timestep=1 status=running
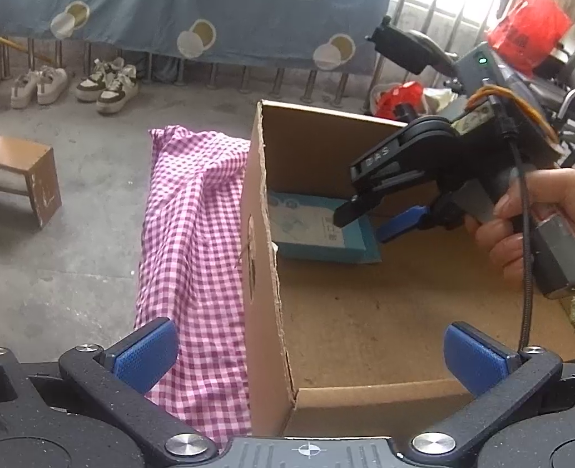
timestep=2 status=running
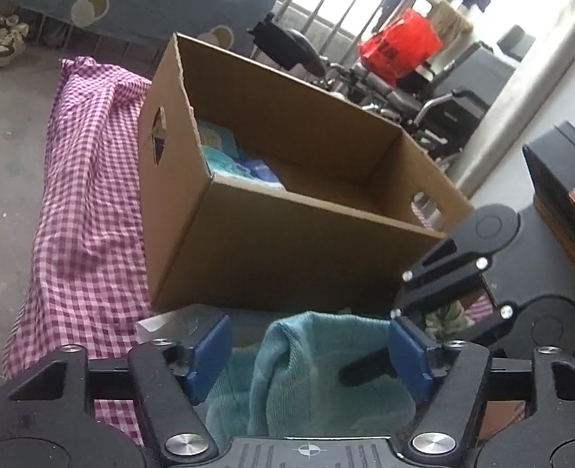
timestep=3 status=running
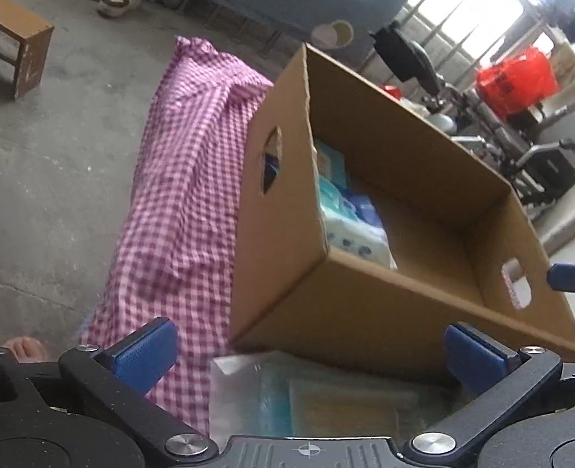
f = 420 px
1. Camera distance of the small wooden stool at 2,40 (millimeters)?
Approx. 784 mm
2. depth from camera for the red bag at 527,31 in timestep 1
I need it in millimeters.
Approx. 1120 mm
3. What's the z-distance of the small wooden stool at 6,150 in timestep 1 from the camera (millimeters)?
Approx. 844 mm
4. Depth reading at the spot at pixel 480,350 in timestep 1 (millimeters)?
Approx. 105 mm
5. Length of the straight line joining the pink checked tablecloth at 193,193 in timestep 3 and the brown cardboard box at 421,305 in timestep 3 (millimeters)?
Approx. 200 mm
